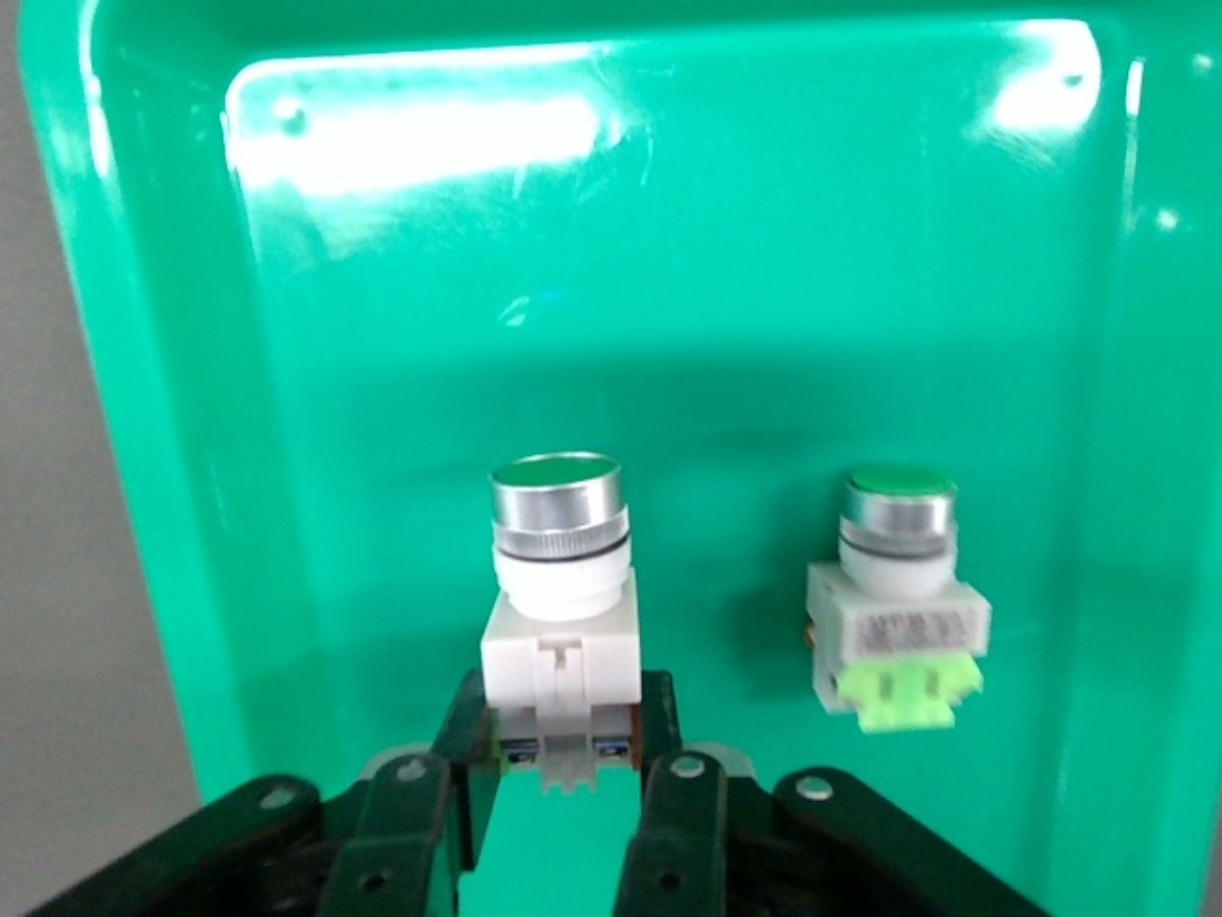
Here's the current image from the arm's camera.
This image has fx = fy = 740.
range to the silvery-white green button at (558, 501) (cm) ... 14
